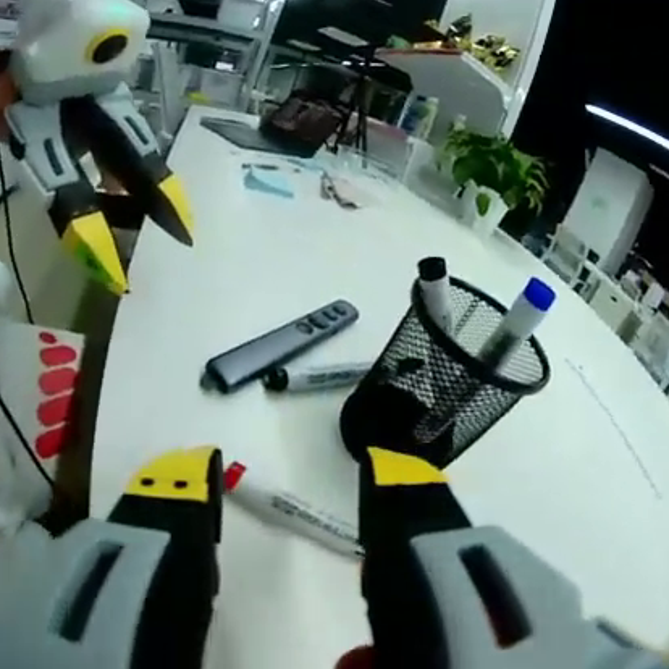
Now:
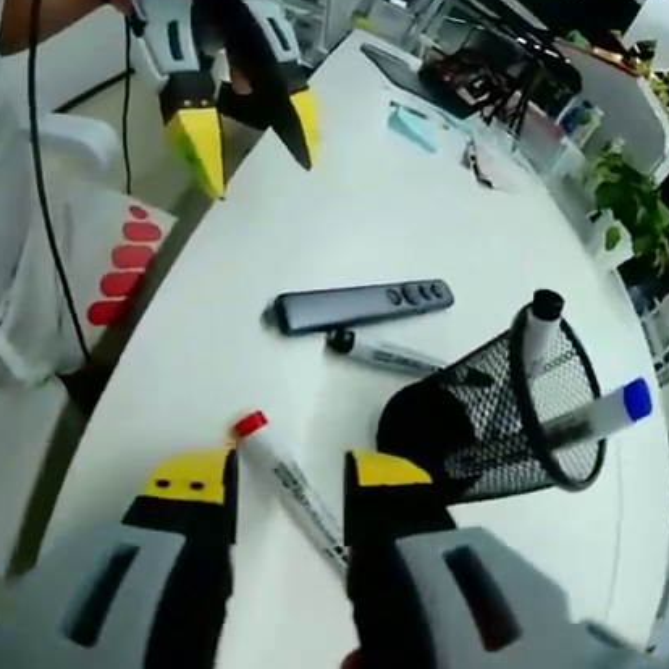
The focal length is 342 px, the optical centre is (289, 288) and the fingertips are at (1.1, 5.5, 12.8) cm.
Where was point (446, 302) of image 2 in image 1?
[352, 316]
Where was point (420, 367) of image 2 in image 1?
[353, 375]
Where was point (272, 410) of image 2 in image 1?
[244, 457]
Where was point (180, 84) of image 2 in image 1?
[66, 197]
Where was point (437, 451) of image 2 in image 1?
[402, 428]
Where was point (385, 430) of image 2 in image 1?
[349, 436]
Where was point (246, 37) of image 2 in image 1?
[109, 140]
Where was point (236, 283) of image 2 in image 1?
[167, 363]
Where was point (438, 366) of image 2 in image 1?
[366, 367]
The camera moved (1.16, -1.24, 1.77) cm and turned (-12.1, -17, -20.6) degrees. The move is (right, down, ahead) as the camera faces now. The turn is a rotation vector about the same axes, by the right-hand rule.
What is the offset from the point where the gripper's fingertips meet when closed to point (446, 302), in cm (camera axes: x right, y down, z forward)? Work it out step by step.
In image 1: (352, 316)
Lens distortion: too large to triangulate
Depth ≈ 24.1 cm
Right of the camera ≈ 12.0 cm
Down from the camera ≈ 1.1 cm
Offset = (right, down, depth) - fingertips = (12.0, 1.1, 24.1) - (1.1, 5.5, 12.8) = (10.9, -4.4, 11.3) cm
Would the fingertips close on that exact spot? no
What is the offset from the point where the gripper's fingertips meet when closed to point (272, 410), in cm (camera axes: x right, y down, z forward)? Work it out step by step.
In image 1: (244, 457)
Lens distortion: too large to triangulate
Depth ≈ 16.0 cm
Right of the camera ≈ -0.9 cm
Down from the camera ≈ 6.0 cm
Offset = (right, down, depth) - fingertips = (-0.9, 6.0, 16.0) - (1.1, 5.5, 12.8) = (-2.0, 0.5, 3.2) cm
Would the fingertips close on that exact spot? no
